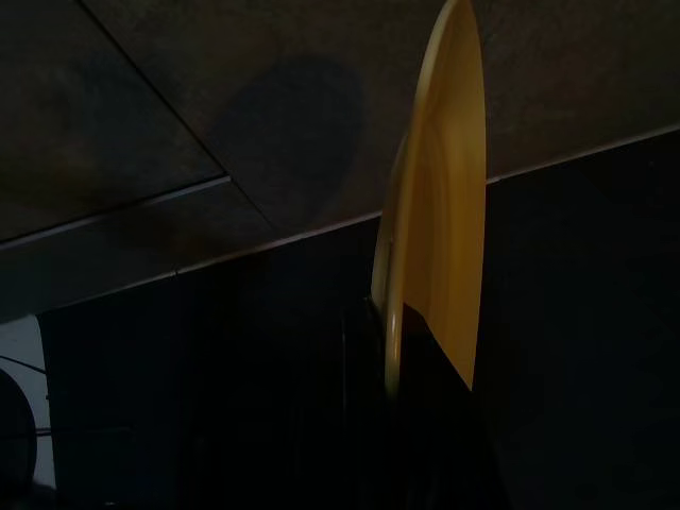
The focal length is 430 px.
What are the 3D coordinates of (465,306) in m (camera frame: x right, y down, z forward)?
(0.068, 0.030, 0.230)

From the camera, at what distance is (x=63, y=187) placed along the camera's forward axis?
35.2cm

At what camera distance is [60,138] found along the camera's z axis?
292 millimetres

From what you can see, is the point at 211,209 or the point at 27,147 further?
the point at 211,209

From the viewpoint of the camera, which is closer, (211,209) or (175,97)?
(175,97)

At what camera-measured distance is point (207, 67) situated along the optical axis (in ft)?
0.872

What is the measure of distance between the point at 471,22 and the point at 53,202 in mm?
373

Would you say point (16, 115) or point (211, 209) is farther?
point (211, 209)

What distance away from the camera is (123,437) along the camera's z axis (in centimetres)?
72.1

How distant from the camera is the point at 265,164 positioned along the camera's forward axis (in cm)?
41.3

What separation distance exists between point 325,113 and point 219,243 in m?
0.325

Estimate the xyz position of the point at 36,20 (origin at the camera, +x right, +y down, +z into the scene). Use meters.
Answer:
(-0.146, -0.111, 0.205)

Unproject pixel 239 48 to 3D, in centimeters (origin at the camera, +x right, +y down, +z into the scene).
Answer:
(-6.1, -12.4, 25.9)

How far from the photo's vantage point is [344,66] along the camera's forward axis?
30.2 centimetres

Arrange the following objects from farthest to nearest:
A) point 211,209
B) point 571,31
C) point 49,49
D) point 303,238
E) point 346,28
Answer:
point 303,238
point 211,209
point 571,31
point 346,28
point 49,49

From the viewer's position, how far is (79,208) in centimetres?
39.6

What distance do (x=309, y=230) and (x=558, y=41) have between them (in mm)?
426

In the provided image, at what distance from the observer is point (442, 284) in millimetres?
207

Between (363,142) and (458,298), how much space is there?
24.8 cm

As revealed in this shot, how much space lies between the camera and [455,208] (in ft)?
0.702

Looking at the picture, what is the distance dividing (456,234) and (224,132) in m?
0.214

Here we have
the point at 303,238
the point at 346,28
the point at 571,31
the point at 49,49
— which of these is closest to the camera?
the point at 49,49

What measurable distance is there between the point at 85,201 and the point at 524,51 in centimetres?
40.3
